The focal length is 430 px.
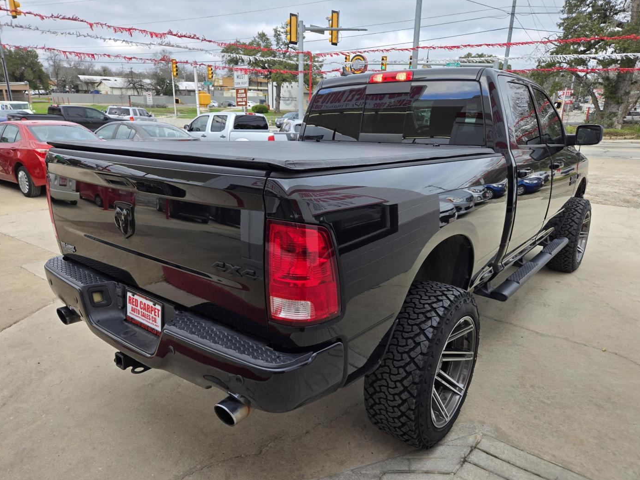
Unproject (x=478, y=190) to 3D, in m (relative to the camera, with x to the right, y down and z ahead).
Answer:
(0.94, -0.29, 2.58)

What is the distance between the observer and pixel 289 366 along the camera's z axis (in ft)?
5.14

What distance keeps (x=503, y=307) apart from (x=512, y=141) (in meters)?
1.80

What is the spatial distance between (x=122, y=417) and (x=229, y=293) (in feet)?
4.84

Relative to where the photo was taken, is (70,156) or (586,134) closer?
(70,156)

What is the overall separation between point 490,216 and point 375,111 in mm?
1349

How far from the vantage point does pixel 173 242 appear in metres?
1.87

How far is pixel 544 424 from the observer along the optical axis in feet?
8.32

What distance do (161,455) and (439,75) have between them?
3093mm

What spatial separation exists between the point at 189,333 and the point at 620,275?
521cm

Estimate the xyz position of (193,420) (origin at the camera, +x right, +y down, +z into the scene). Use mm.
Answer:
(-753, 1077, 2573)

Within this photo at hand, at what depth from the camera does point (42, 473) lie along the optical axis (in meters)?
2.19

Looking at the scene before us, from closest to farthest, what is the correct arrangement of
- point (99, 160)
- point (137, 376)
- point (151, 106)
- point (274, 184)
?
point (274, 184) < point (99, 160) < point (137, 376) < point (151, 106)

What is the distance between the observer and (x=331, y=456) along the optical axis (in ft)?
7.58

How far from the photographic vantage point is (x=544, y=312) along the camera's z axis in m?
4.07

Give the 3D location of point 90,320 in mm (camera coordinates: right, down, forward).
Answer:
(-1179, 416, 2224)

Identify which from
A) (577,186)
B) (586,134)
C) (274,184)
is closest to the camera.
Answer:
(274,184)

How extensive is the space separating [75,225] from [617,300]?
190 inches

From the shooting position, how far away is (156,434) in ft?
8.07

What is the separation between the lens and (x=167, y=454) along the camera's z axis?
2315 millimetres

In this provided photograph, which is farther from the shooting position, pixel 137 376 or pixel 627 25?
pixel 627 25

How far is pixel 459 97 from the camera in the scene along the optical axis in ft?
10.3

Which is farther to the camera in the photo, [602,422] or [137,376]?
[137,376]
